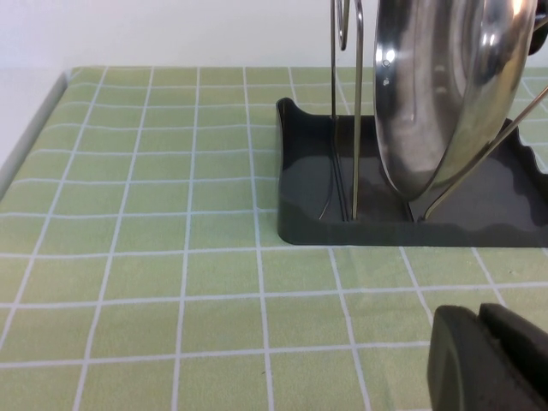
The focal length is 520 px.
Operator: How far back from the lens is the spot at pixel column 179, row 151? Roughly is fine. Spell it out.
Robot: five hundred one millimetres
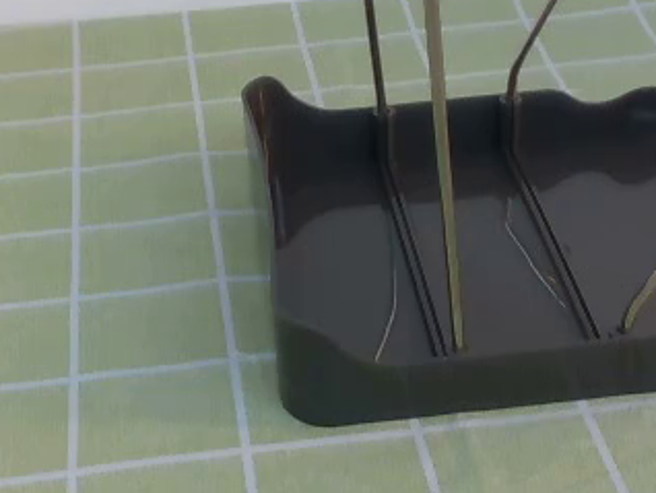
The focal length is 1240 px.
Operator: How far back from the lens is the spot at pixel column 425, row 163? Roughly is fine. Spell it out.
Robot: five hundred twenty-six millimetres
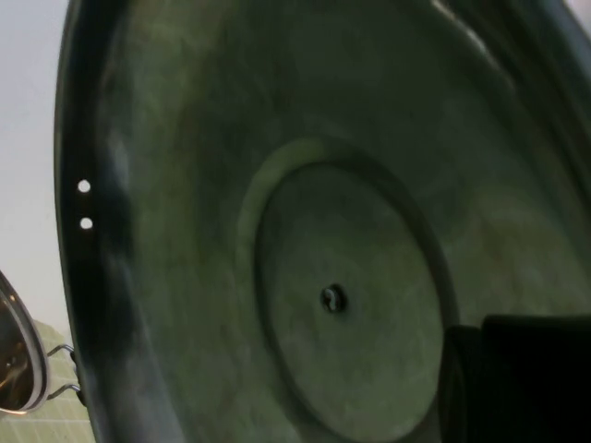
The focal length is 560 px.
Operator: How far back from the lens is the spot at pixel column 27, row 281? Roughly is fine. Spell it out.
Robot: eight hundred forty-two millimetres
